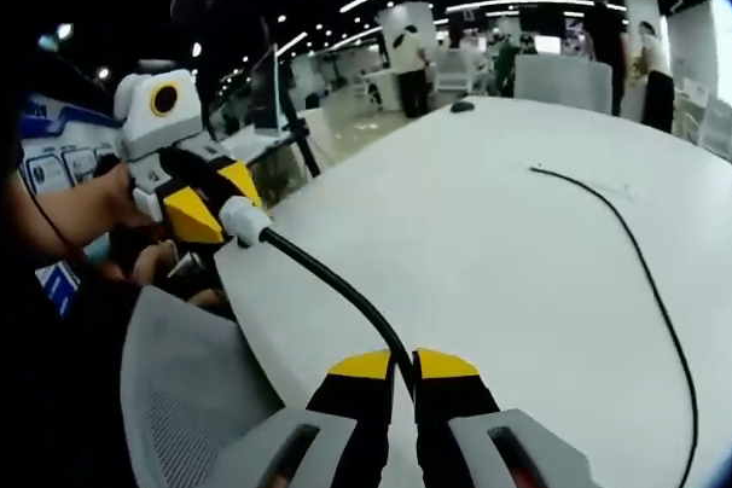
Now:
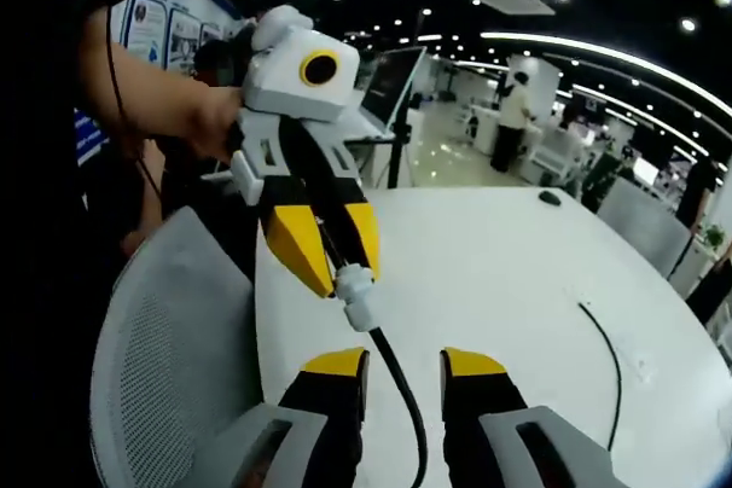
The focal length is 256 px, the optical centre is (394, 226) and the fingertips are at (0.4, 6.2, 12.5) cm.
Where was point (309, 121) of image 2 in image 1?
[180, 141]
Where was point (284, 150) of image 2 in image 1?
[165, 168]
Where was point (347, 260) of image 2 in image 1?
[224, 201]
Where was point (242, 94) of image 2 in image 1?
[126, 157]
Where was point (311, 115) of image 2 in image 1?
[178, 136]
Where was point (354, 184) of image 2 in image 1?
[225, 158]
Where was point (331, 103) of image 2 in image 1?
[187, 118]
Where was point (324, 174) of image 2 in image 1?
[199, 167]
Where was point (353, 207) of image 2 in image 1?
[224, 169]
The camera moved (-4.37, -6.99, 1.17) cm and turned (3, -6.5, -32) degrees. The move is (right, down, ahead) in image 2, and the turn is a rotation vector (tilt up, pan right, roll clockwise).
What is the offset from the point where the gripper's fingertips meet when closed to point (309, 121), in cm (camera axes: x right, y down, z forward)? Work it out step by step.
In image 1: (180, 141)
Lens distortion: too large to triangulate
Depth by eye ≈ 17.4 cm
Right of the camera ≈ -6.4 cm
Down from the camera ≈ -7.9 cm
Offset = (right, down, depth) − fingertips = (-6.4, -7.9, 17.4) − (0.4, 6.2, 12.5) = (-6.8, -14.1, 4.9) cm
Between the fingers? no
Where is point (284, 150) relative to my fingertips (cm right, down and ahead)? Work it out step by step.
In image 1: (165, 168)
Lens distortion: too large to triangulate
Depth by eye ≈ 16.1 cm
Right of the camera ≈ -7.6 cm
Down from the camera ≈ -5.3 cm
Offset = (right, down, depth) − fingertips = (-7.6, -5.3, 16.1) − (0.4, 6.2, 12.5) = (-8.0, -11.5, 3.6) cm
Between the fingers? no
